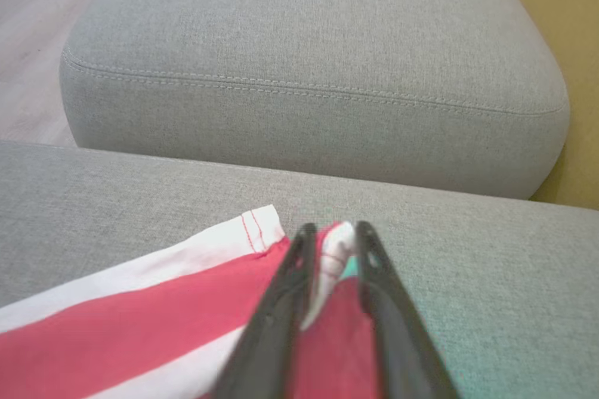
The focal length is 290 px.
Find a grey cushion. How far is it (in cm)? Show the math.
Pixel: (308, 89)
Endpoints: (72, 32), (566, 91)
Size in the image = sqrt((566 - 72)^2 + (91 - 32)^2) = 498 px
True size ≈ 50.5 cm
Distance from the camera = focal length * true size / size in the image = 290 * 50.5 / 498 = 29.4 cm
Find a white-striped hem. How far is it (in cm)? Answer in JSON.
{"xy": [262, 228], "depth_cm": 13.7}
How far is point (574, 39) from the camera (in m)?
0.35
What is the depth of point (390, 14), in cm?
29.0
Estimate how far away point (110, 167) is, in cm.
15.8
